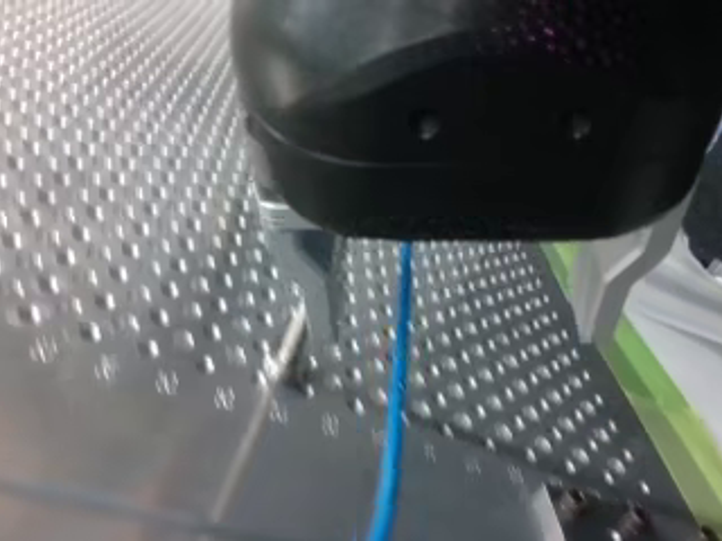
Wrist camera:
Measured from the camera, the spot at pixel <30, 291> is 10 in away.
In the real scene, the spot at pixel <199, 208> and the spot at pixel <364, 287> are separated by 4 in, point to point.
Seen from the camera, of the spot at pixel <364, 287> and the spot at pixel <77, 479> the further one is the spot at pixel <364, 287>.
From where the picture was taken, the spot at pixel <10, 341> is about 9 in away.
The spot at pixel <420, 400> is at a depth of 11 in.
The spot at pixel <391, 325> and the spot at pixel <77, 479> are 7 in apart.
